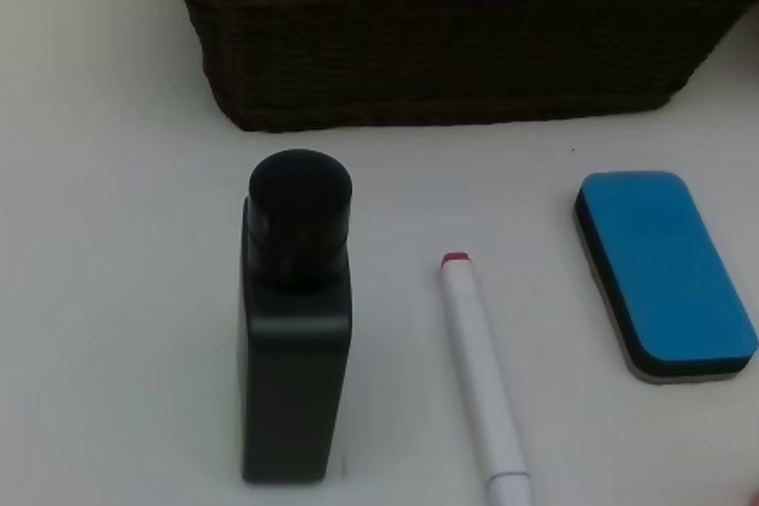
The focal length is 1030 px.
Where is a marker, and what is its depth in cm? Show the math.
Location: (486, 412)
Opposite edges: (470, 421), (512, 411)
Size in the image = sqrt((512 - 470)^2 + (421 - 411)^2) = 43 px
Physical size: about 1.7 cm
Depth = focal length * physical size / size in the image = 1030 * 1.7 / 43 = 40.7 cm
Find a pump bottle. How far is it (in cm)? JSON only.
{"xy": [294, 344], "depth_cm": 33.3}
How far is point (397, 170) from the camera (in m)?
0.519
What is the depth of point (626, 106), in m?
0.533
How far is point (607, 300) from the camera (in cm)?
47.1
